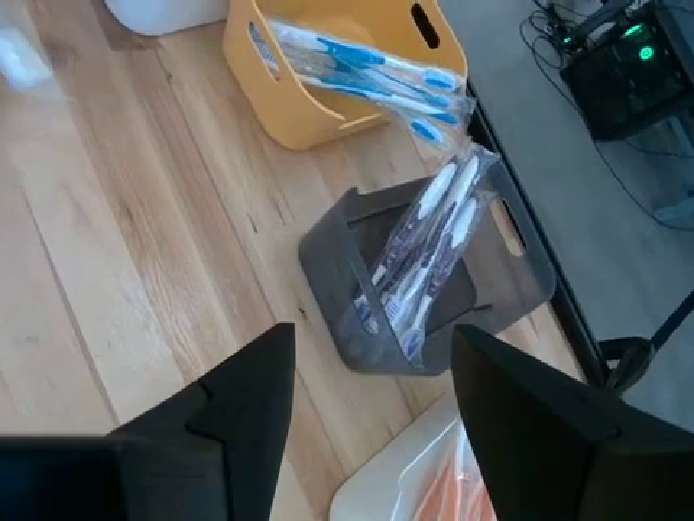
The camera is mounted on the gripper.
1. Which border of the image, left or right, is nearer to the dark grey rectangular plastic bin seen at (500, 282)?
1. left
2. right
2. right
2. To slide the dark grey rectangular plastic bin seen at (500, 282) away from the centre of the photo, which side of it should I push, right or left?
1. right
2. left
2. left
